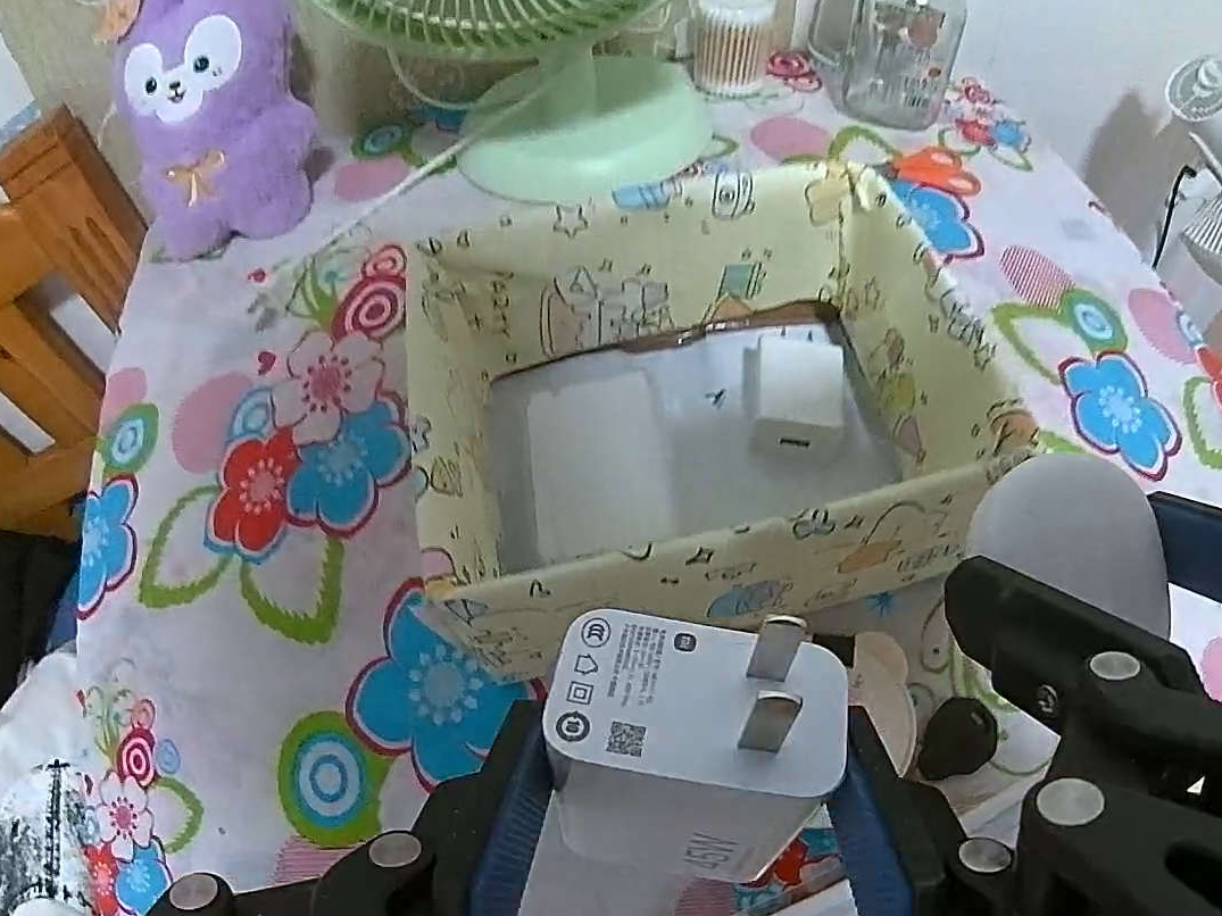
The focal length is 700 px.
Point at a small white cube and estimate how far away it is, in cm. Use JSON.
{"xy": [791, 377], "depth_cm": 29.1}
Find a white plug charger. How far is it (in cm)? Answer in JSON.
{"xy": [697, 747], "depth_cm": 9.8}
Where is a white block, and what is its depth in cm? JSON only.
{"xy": [603, 496], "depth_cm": 26.0}
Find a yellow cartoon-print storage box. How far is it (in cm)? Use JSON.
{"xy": [558, 280], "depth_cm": 26.5}
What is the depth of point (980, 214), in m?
0.391
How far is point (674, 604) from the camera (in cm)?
21.4
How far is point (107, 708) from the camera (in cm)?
25.4
